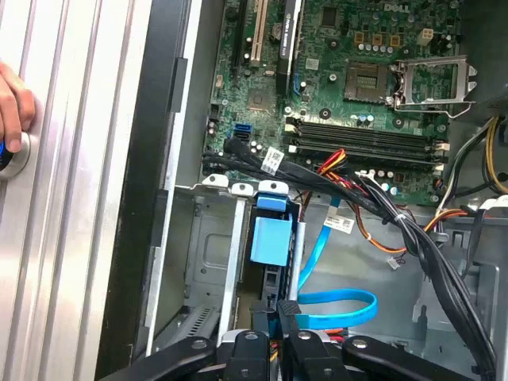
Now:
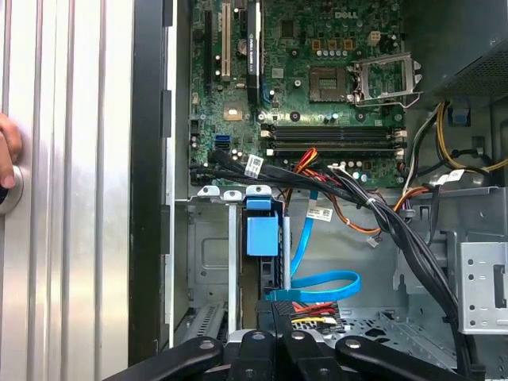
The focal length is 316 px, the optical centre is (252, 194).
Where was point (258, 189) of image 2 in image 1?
[273, 185]
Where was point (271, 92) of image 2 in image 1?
[303, 84]
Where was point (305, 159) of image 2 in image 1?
[330, 160]
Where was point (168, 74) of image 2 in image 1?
[187, 39]
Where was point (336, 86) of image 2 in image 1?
[376, 85]
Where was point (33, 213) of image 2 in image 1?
[36, 182]
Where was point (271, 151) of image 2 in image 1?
[294, 148]
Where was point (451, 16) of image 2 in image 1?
out of view
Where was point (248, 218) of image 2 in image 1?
[258, 218]
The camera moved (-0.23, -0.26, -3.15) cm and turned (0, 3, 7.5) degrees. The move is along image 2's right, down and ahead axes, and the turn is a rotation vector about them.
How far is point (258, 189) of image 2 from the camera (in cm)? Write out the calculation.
Same point in image 1: (273, 185)
Lens distortion: small
Corrected for the turn = (273, 185) rotated by (0, -3, -7.5) degrees = (255, 183)
Parallax in y = 183 - 189 = -6 px, too small to triangulate
Depth by eye ≈ 21.8 cm
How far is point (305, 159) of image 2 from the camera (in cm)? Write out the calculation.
Same point in image 1: (330, 160)
Lens distortion: small
Corrected for the turn = (330, 160) rotated by (0, -3, -7.5) degrees = (308, 152)
Parallax in y = 152 - 159 = -7 px, too small to triangulate
Depth by eye ≈ 30.0 cm
